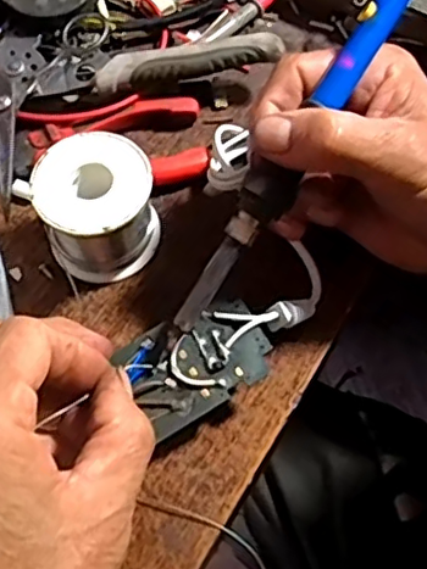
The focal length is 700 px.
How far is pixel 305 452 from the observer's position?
611mm

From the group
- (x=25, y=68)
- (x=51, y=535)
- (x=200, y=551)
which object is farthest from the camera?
(x=25, y=68)

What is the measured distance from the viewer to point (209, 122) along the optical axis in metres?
0.37

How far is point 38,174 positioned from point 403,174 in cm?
15.3

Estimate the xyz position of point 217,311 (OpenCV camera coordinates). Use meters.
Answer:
(0.002, 0.010, 0.301)

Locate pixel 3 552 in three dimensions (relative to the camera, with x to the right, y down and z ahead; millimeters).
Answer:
(-60, 75, 212)

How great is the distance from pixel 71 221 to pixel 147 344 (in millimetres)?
61

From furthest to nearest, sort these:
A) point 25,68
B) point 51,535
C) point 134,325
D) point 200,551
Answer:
point 25,68
point 134,325
point 200,551
point 51,535

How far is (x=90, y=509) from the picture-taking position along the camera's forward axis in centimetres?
23.3

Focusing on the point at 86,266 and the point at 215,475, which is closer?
the point at 215,475

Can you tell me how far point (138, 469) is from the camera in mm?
251

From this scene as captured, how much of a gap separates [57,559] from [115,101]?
228 millimetres

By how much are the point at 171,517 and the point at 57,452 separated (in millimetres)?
51

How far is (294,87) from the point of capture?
0.28 meters

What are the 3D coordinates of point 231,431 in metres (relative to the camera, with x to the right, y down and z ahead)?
(0.007, 0.060, 0.304)

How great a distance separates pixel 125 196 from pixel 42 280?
0.222 feet

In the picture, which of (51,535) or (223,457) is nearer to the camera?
(51,535)

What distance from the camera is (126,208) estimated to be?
292 mm

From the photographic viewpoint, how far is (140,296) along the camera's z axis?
330 millimetres

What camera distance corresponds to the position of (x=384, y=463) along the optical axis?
1.915 ft

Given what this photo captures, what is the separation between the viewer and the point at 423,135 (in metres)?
0.27

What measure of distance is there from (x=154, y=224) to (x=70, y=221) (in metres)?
0.06

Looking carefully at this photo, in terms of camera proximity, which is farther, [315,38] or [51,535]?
[315,38]
